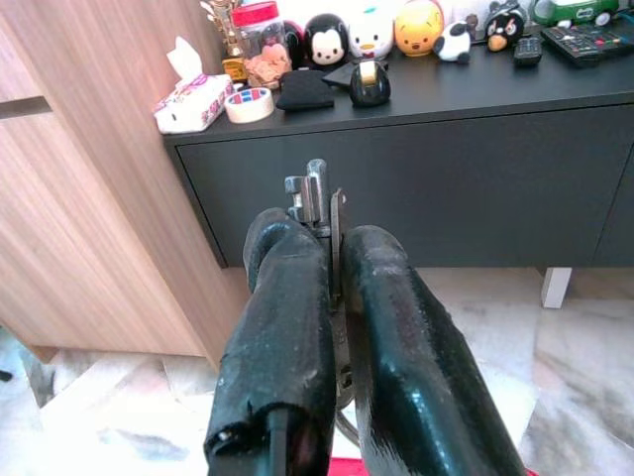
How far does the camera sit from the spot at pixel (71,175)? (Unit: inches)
Around 25.3 in
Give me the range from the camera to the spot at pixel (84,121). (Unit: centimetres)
Around 60.7 cm
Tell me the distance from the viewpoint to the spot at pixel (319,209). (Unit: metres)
Around 0.099 m
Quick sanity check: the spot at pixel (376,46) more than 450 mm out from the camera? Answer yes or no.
Yes
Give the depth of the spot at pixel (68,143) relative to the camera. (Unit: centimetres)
Around 60.1 cm
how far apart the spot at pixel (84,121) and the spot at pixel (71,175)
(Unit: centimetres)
Around 9.5 cm
